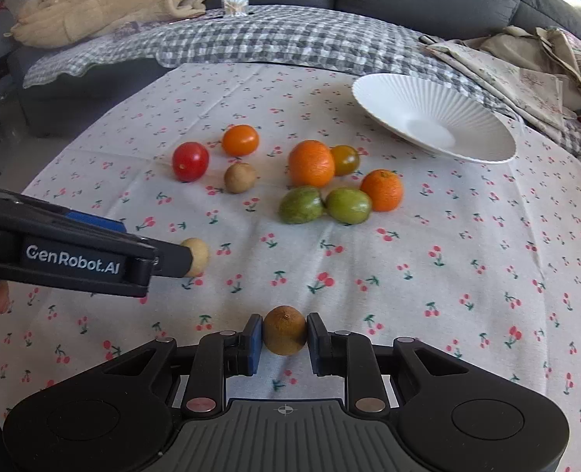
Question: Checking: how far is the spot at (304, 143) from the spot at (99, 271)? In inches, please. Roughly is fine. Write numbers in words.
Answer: eight inches

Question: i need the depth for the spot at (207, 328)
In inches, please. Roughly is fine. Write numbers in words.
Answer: seven inches

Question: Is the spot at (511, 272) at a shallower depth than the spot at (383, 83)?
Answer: yes

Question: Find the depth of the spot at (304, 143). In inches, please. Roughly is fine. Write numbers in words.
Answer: nine inches

